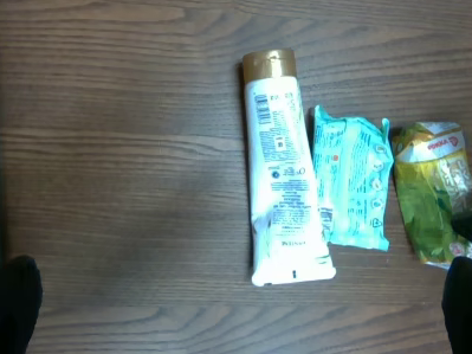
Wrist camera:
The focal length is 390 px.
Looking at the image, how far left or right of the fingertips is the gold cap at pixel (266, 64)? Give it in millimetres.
Should be 27 mm right.

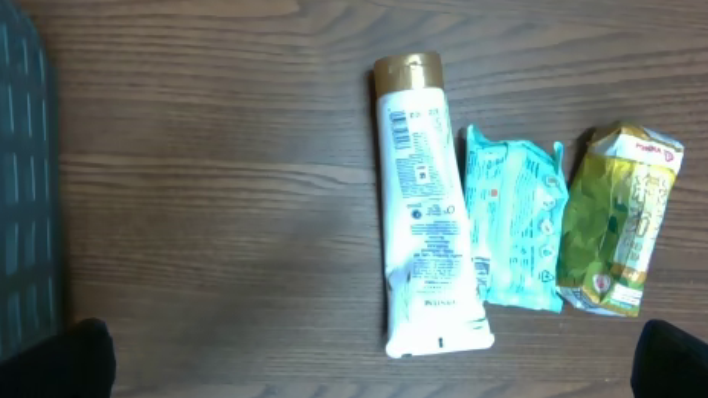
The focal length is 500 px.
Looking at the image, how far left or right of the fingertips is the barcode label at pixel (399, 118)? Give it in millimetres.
Should be 23 mm right.

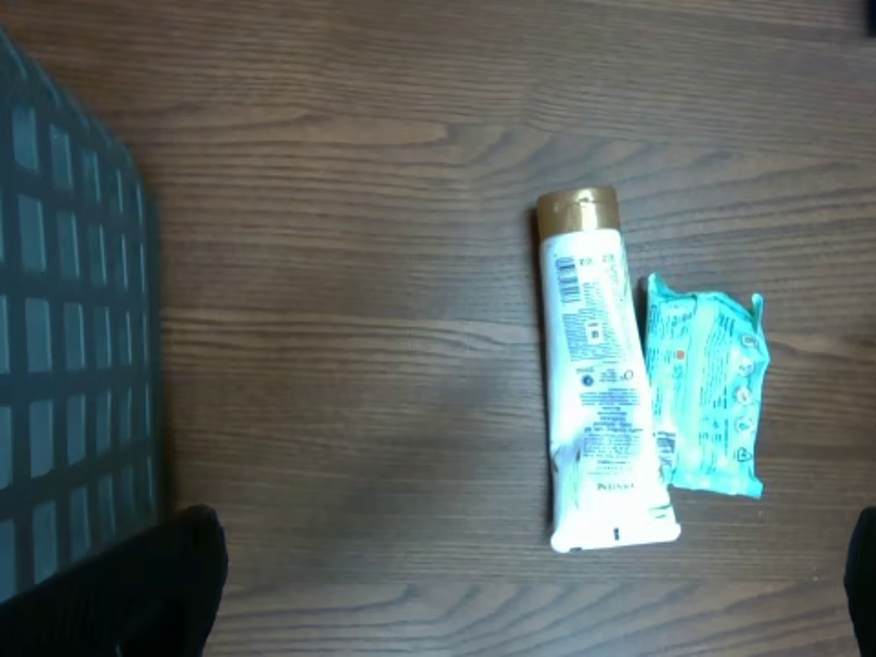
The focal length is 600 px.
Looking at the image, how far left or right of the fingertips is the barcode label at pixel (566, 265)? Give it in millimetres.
Should be 23 mm right.

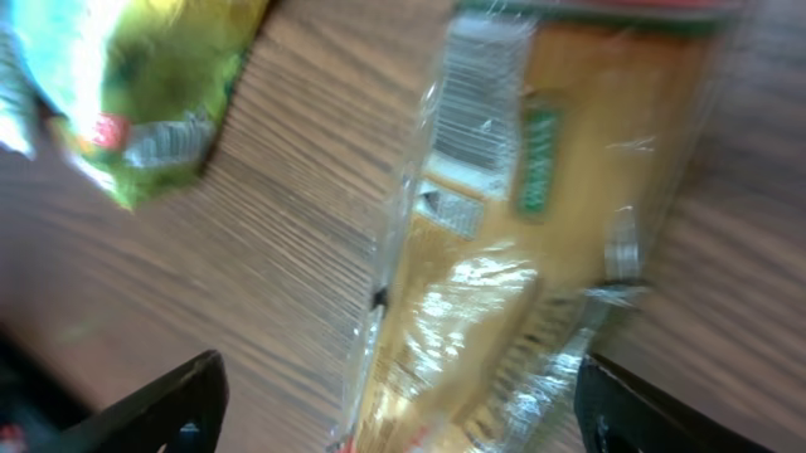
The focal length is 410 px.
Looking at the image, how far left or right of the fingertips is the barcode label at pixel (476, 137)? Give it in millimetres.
Should be 20 mm right.

